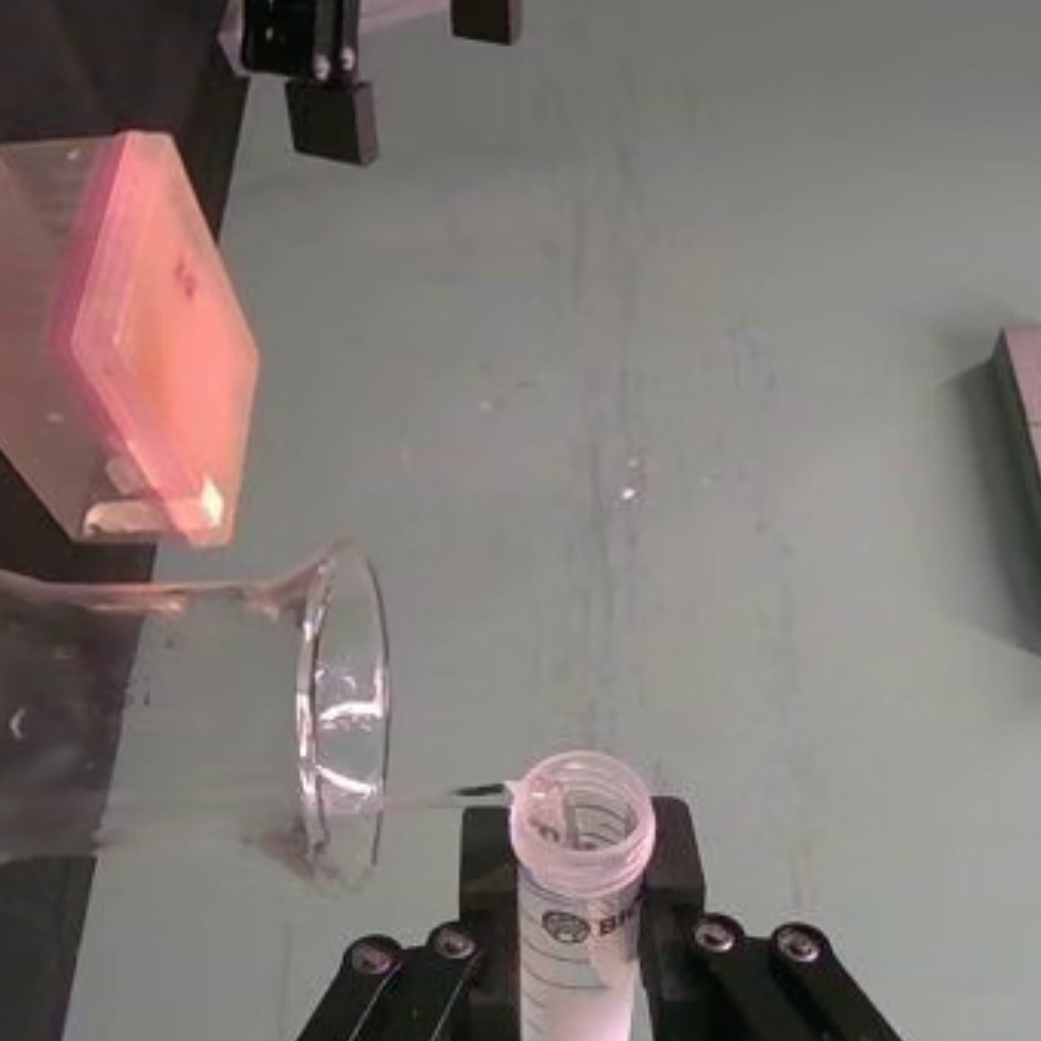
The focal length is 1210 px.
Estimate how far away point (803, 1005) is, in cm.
12.5
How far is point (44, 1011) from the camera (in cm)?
38.8
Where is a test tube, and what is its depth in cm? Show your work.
Location: (583, 819)
Edges: (522, 915), (638, 915)
Size in the image = 638 - 522 = 116 px
True size ≈ 1.4 cm
Distance = focal length * true size / size in the image = 1210 * 1.4 / 116 = 14.6 cm
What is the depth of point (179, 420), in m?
0.367
